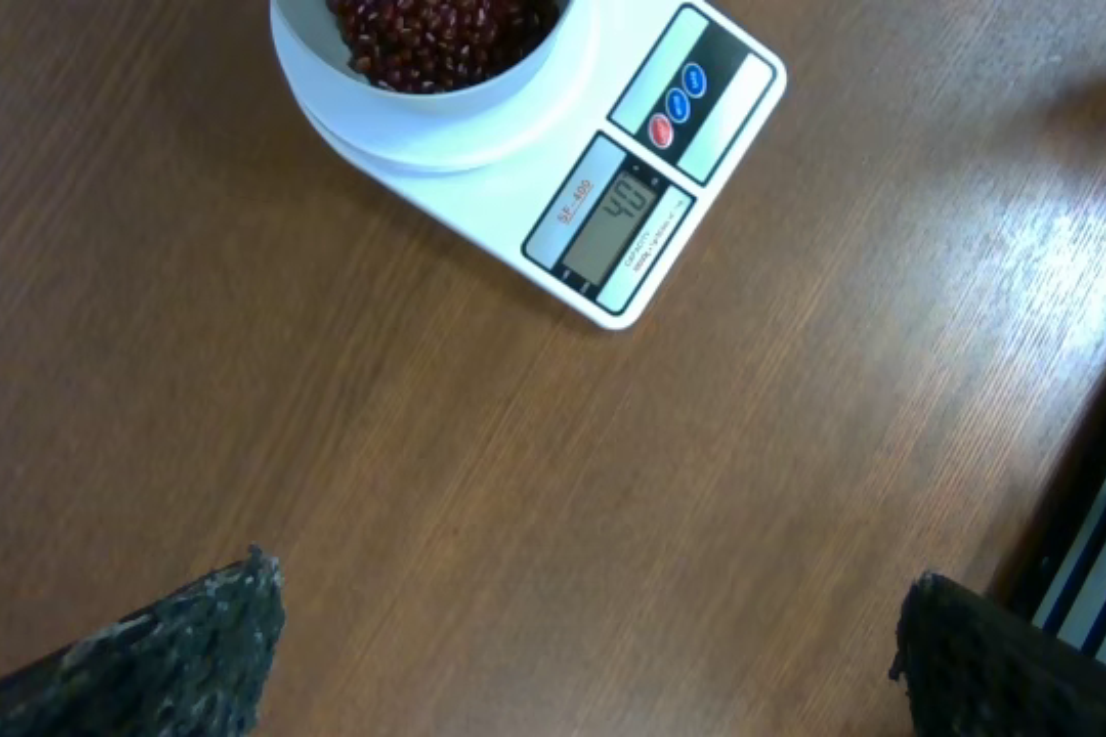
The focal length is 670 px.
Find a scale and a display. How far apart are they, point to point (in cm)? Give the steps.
Scale: at (574, 175), depth: about 30.4 cm
Display: at (629, 197), depth: about 30.8 cm
Difference across the image: about 2.7 cm
Depth difference = 30.8 - 30.4 = 0.4 cm
Total distance = sqrt(difference across the image^2 + depth difference^2) = sqrt(2.7^2 + 0.4^2) = 2.7 cm
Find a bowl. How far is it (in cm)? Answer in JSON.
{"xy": [343, 84], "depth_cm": 26.0}
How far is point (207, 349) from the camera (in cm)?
31.9
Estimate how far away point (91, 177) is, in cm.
32.2
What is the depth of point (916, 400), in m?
0.325
